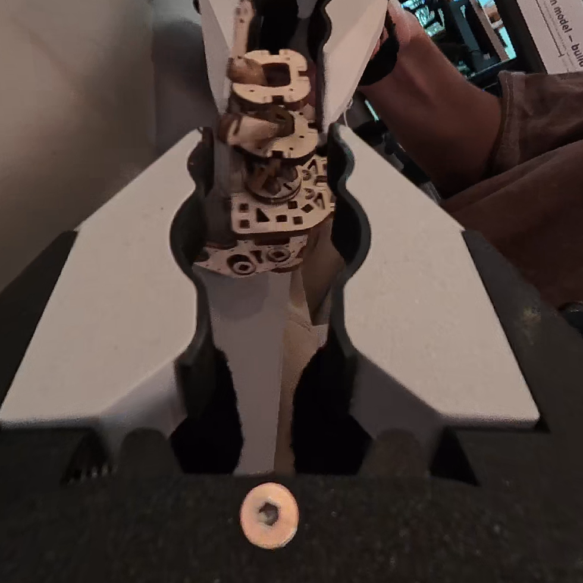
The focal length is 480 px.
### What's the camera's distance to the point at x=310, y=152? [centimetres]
It's roughly 13.8 centimetres from the lens.

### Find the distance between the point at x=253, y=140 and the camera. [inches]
Roughly 5.3 inches.

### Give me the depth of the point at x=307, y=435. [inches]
8.9 inches, roughly.

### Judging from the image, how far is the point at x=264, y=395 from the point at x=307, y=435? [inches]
About 1.2 inches.

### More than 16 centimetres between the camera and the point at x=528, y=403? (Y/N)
N.

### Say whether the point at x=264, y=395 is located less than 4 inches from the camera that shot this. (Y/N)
N.

